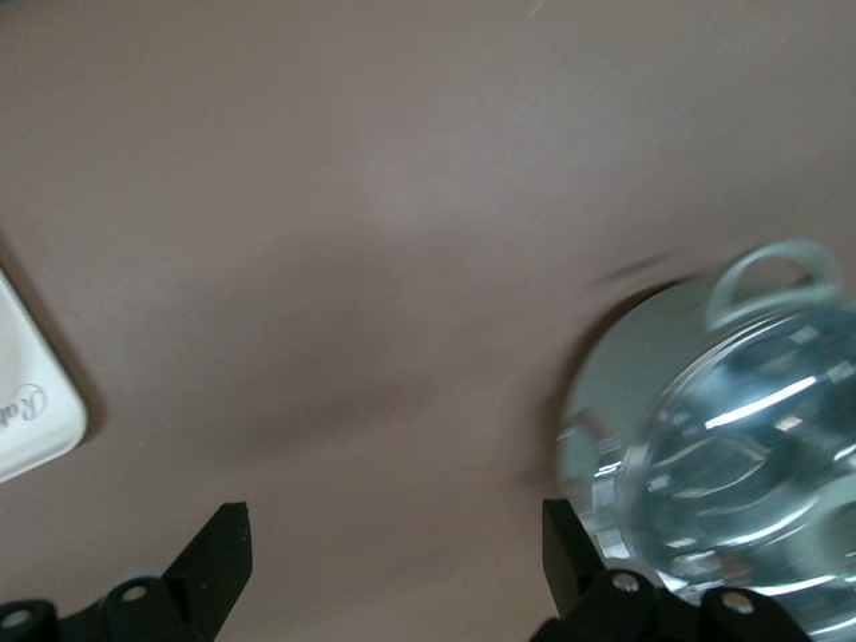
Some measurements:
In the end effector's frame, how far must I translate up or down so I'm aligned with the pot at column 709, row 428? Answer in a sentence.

You'd move 4.3 cm down.

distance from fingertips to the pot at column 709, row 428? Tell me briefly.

Distance from the fingertips to the pot: 30.6 cm.

